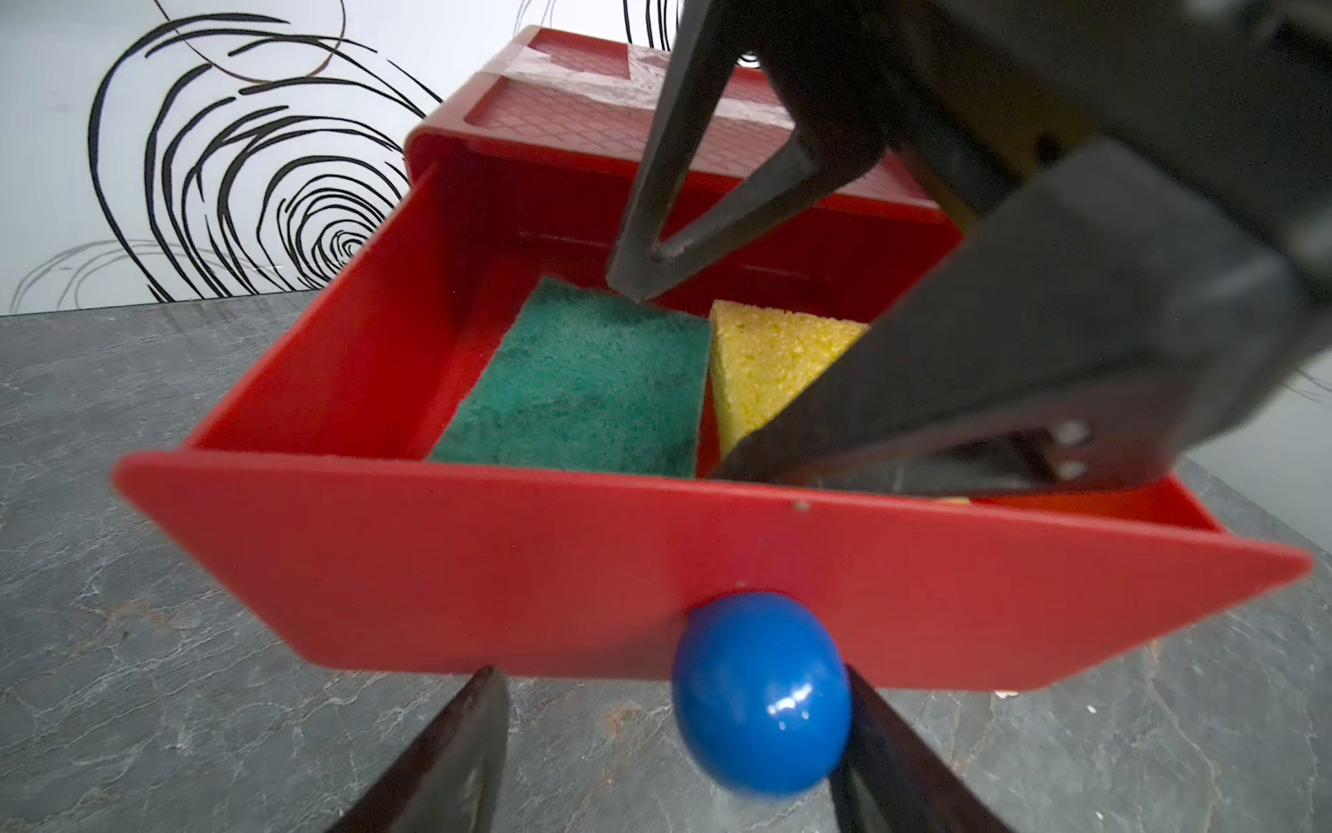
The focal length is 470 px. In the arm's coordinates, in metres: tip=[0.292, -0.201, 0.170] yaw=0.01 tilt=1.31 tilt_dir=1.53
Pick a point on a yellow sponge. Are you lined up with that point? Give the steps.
Yellow sponge: at (774, 348)
Spot straight below the gripper: (662, 683)
Error right in the image: about 0.036 m
Error up in the image: about 0.095 m
Image right, in the arm's axes = (cos(yaw), sin(yaw)) = (cos(0.01), sin(0.01)) = (1.000, 0.010)
Image up, in the arm's axes = (-sin(yaw), cos(yaw)) = (-0.010, 1.000)
Move = error right * image right + error up * image up = 0.036 * (1.000, 0.010) + 0.095 * (-0.010, 1.000) = (0.035, 0.095) m
New position = tip + move = (0.292, -0.201) + (0.035, 0.095) = (0.327, -0.106) m
Length of the move = sqrt(0.035^2 + 0.095^2) = 0.101 m
Lined up (within 0.02 m)? 0.101 >= 0.02, so no
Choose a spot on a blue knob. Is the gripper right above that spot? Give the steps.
Blue knob: at (760, 689)
Spot straight below the gripper: (662, 683)
Error right in the image: about 0.011 m
Error up in the image: about -0.010 m
Image right, in the arm's axes = (cos(yaw), sin(yaw)) = (cos(0.01), sin(0.01)) = (1.000, 0.010)
Image up, in the arm's axes = (-sin(yaw), cos(yaw)) = (-0.010, 1.000)
Move = error right * image right + error up * image up = 0.011 * (1.000, 0.010) + (-0.010) * (-0.010, 1.000) = (0.011, -0.010) m
New position = tip + move = (0.292, -0.201) + (0.011, -0.010) = (0.303, -0.211) m
Length of the move = sqrt(0.011^2 + (-0.010)^2) = 0.015 m
Lined up (within 0.02 m)? 0.015 < 0.02, so yes
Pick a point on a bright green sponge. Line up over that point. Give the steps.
Bright green sponge: at (585, 397)
Spot straight below the gripper: (662, 683)
Error right in the image: about -0.024 m
Error up in the image: about 0.073 m
Image right, in the arm's axes = (cos(yaw), sin(yaw)) = (cos(0.01), sin(0.01)) = (1.000, 0.010)
Image up, in the arm's axes = (-sin(yaw), cos(yaw)) = (-0.010, 1.000)
Move = error right * image right + error up * image up = -0.024 * (1.000, 0.010) + 0.073 * (-0.010, 1.000) = (-0.025, 0.073) m
New position = tip + move = (0.292, -0.201) + (-0.025, 0.073) = (0.267, -0.128) m
Length of the move = sqrt((-0.025)^2 + 0.073^2) = 0.077 m
Lined up before moving (within 0.02 m)? 0.077 >= 0.02, so no
